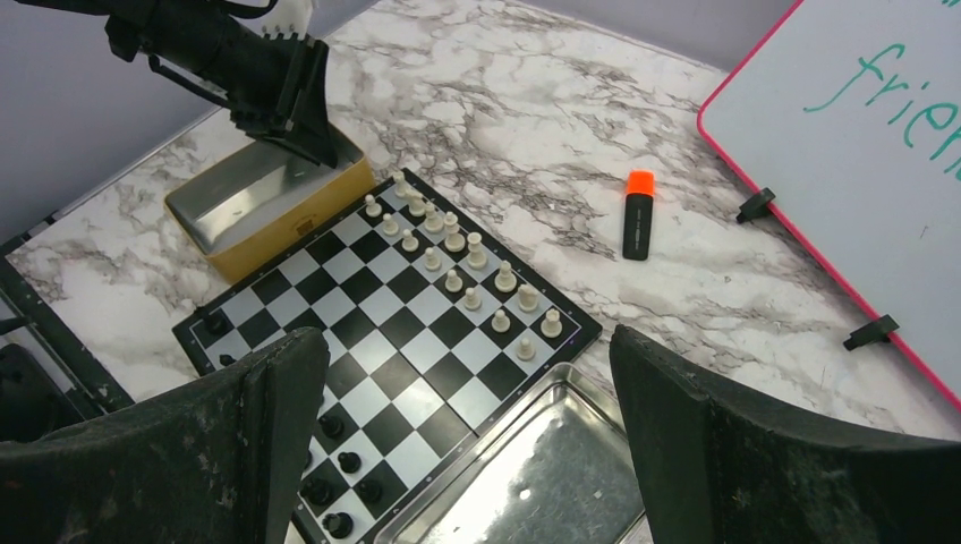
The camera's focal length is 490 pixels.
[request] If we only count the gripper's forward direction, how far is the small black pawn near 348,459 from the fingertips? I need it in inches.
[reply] 1.9 in
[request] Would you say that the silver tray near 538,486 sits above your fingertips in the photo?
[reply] no
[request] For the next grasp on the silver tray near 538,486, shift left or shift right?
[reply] right
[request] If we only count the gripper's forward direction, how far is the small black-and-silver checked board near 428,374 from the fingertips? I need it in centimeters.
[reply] 12.0 cm
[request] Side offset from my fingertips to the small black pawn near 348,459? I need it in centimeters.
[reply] 9.5 cm to the left
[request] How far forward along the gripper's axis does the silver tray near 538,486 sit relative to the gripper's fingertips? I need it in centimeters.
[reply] 3.5 cm
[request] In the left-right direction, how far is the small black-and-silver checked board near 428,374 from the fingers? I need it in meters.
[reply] 0.040 m to the left
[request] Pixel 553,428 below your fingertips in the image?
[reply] yes
